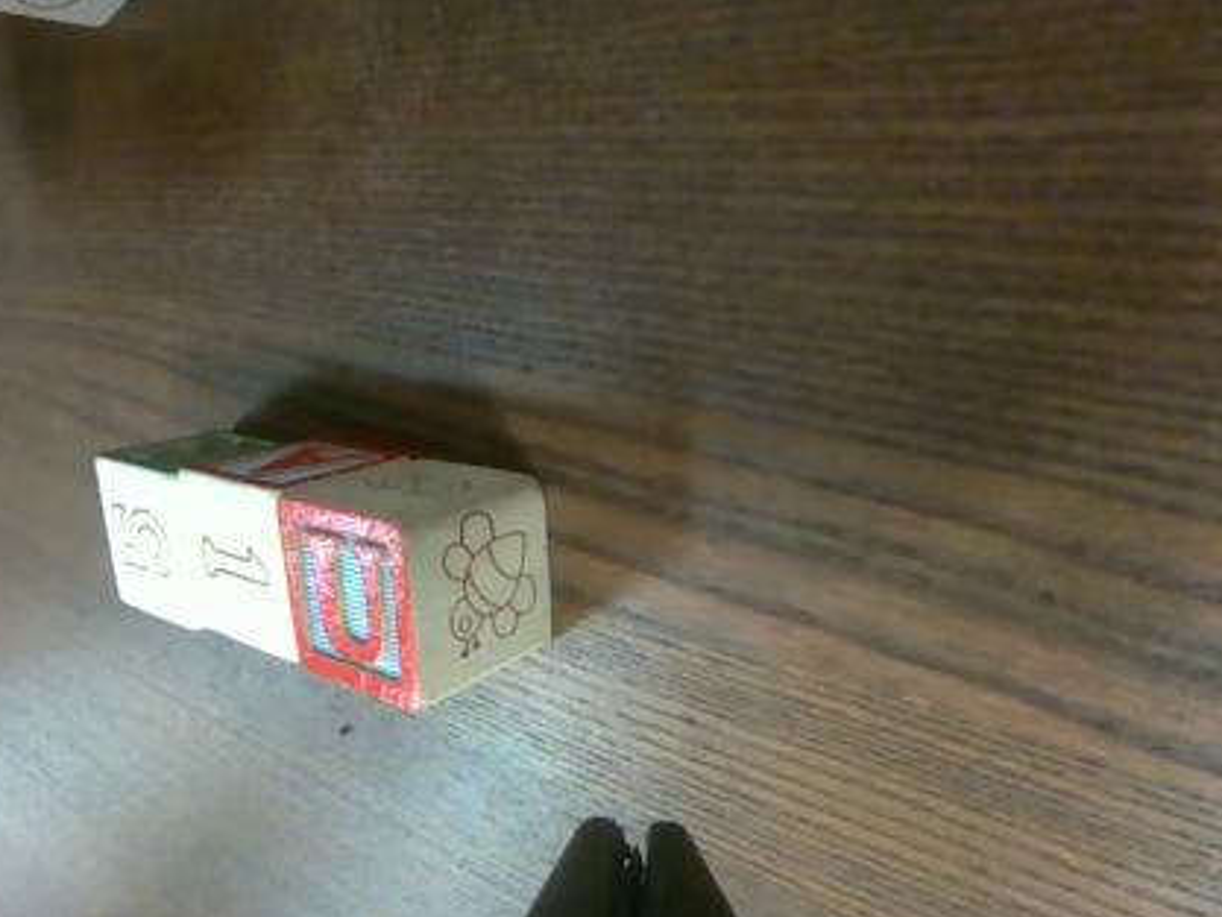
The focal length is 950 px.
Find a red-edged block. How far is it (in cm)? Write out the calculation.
Position in the image: (347, 549)
Edges: (338, 509), (366, 691)
Apparent span = √((366 - 338)² + (691 - 509)²) = 184 px
Physical span ≈ 2.9 cm
Depth = focal length × physical span / apparent span = 950 × 2.9 / 184 = 15.0 cm
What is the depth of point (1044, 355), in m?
0.109
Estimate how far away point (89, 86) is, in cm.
21.1
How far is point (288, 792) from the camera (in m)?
0.232
